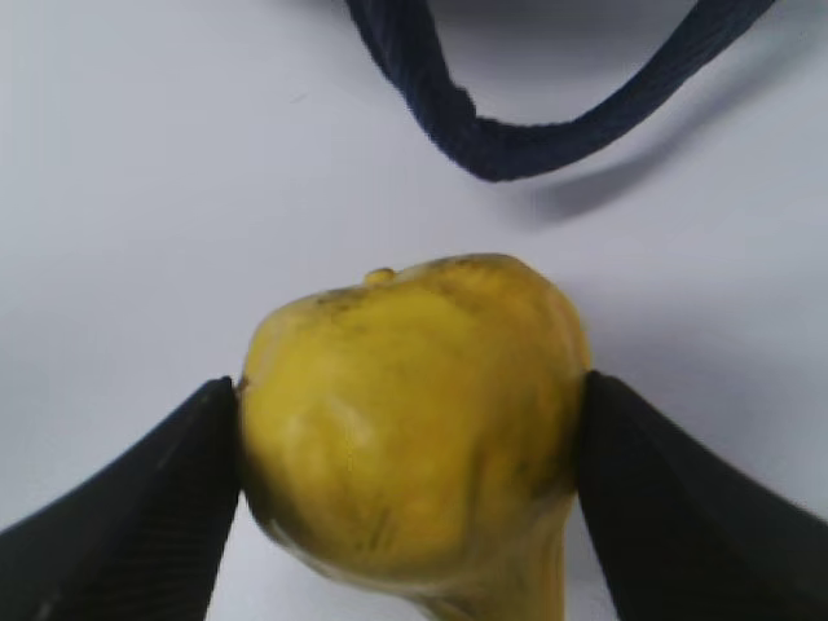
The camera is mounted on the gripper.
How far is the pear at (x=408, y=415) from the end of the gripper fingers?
30 mm

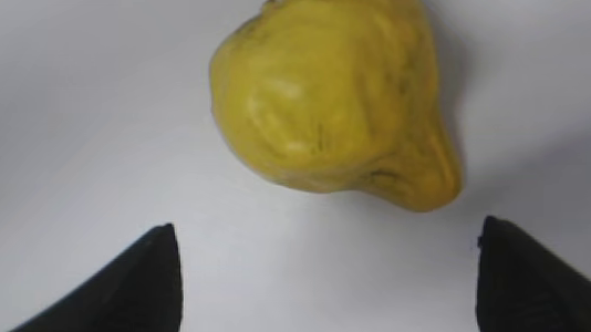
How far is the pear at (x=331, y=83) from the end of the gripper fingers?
42 mm

